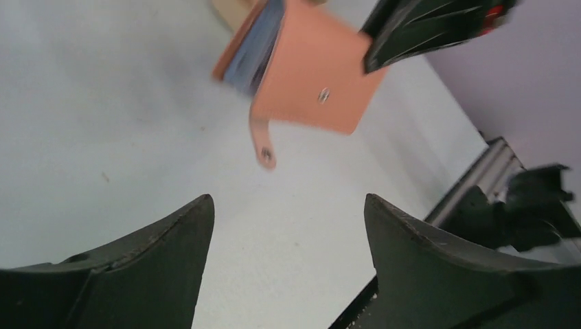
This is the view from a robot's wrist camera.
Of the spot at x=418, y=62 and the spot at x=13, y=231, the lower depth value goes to the spot at x=13, y=231.
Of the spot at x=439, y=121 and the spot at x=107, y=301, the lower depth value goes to the spot at x=107, y=301.
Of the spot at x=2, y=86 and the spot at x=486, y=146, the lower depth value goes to the spot at x=2, y=86.
